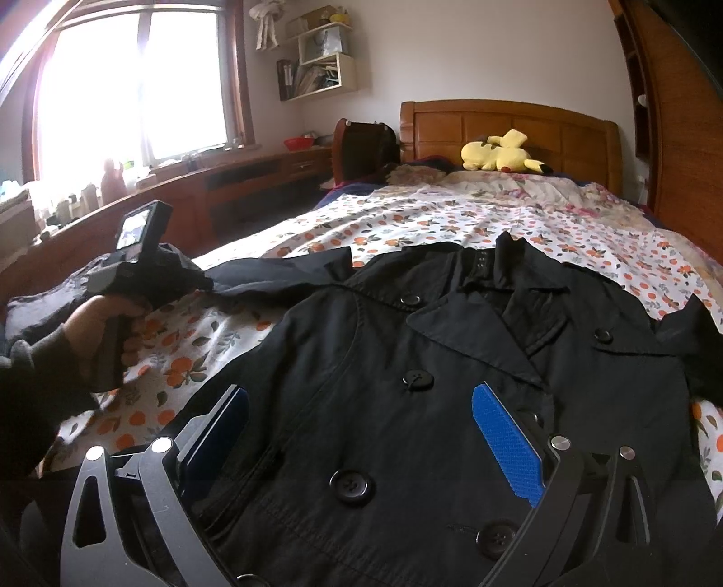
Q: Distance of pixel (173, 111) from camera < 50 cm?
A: No.
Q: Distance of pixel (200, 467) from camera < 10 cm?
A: Yes.
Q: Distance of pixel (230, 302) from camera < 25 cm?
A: No.
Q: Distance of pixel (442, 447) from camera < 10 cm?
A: No.
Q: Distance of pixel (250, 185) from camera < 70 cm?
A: No.
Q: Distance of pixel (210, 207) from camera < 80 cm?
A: No.
